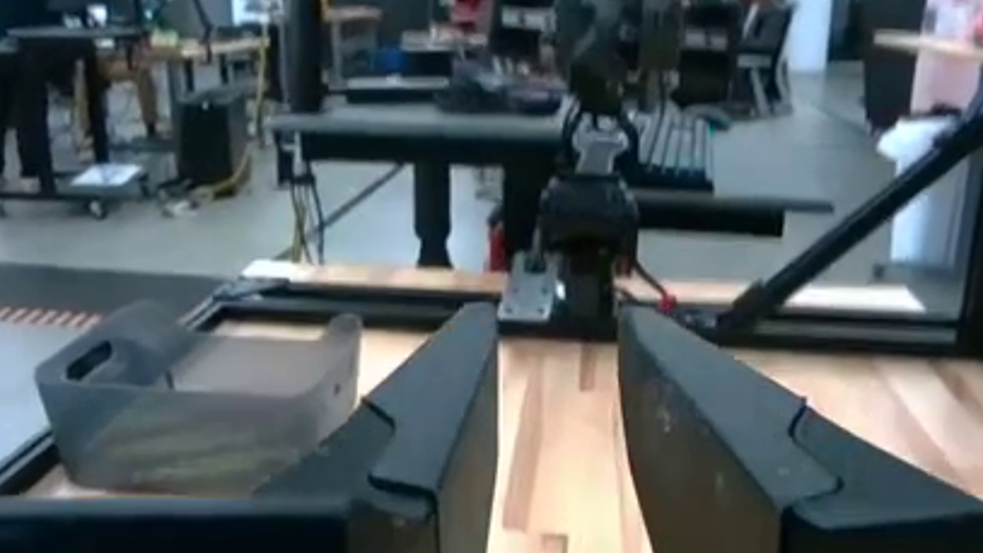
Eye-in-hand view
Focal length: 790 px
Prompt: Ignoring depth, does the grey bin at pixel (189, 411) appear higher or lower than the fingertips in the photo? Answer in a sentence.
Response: The grey bin at pixel (189, 411) is lower in the photo.

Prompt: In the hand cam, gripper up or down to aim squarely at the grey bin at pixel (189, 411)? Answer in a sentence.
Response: For the fingers to point right at the grey bin, the wrist-cam view says move down.

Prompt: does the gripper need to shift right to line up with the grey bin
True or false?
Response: False

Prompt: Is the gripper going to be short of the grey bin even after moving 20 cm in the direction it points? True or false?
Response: True

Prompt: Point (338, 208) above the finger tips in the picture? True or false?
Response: True.

